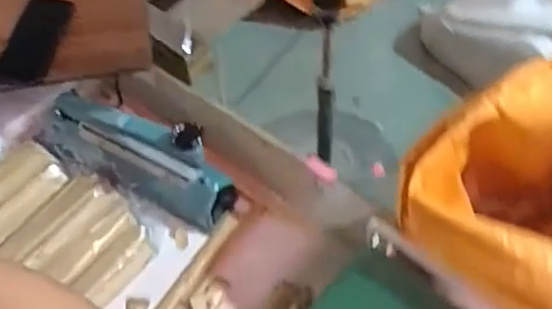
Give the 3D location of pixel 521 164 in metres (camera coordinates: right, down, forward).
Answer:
(0.435, 0.017, 1.106)

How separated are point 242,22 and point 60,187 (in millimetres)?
940

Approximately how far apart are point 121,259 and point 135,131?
188 millimetres

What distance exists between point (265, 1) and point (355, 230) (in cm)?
100.2

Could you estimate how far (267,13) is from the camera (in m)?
1.757

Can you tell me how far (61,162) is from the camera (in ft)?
3.303

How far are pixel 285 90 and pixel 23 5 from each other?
3.094 feet

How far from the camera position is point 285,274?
2.945 feet

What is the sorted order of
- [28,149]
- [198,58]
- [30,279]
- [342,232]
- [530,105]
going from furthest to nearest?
[198,58] → [28,149] → [342,232] → [530,105] → [30,279]

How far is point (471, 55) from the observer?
5.524 ft

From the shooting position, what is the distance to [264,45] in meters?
1.794

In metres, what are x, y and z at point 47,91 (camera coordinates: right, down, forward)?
(-0.358, -0.099, 0.978)

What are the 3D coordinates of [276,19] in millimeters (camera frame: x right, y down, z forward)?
(2, -382, 1760)

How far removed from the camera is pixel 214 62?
1.799 meters

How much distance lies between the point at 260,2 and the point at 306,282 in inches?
41.17

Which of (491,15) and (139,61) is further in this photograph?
(491,15)

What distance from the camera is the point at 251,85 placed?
6.074ft

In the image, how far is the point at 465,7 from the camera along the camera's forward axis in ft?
5.404

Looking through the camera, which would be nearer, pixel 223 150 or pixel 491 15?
pixel 223 150

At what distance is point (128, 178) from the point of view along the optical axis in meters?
0.949

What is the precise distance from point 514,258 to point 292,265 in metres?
0.358

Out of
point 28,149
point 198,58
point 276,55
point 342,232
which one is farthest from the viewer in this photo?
point 276,55

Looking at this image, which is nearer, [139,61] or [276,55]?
[139,61]
